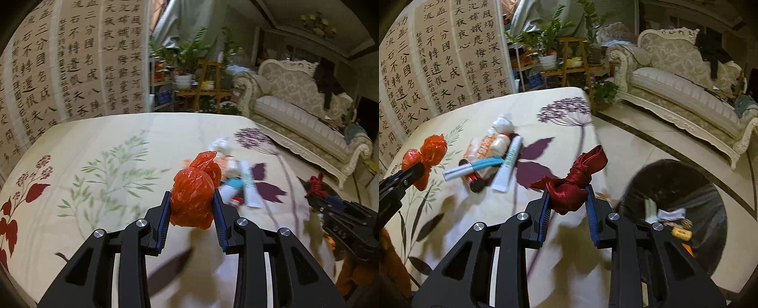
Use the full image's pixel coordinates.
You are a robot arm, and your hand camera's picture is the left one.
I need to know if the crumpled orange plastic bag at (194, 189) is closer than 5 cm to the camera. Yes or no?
No
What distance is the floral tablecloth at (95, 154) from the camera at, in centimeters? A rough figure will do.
~26 cm
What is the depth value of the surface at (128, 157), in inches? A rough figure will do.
~10 in
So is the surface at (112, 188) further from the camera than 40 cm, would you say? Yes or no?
No
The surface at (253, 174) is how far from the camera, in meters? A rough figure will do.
~0.25 m
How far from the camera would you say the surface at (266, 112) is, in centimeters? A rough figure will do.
~132 cm
